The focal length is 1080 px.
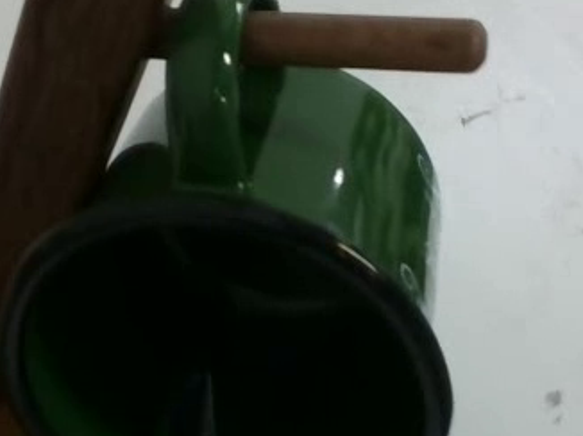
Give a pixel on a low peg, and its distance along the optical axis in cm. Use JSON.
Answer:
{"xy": [360, 41], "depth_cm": 19.6}

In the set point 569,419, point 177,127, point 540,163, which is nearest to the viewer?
point 177,127

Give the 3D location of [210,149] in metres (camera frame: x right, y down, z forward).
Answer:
(-0.015, -0.012, 0.196)

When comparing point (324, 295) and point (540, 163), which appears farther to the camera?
point (540, 163)

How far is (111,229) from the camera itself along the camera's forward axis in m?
0.197

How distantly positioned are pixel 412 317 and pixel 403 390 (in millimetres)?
24

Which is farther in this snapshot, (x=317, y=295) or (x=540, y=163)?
(x=540, y=163)

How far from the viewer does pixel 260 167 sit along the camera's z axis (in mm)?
203

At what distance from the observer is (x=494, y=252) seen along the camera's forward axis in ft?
1.421

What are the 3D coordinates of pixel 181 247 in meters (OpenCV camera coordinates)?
(-0.027, 0.007, 0.267)

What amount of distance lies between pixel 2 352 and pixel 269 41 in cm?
8.2

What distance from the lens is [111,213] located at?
196 mm

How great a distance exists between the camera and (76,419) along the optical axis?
23.6cm

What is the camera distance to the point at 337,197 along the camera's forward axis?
207 millimetres

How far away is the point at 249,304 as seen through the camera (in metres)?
0.266

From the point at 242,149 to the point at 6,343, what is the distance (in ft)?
0.205

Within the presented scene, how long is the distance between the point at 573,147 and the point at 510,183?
2.25 inches

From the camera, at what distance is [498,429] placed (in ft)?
1.217
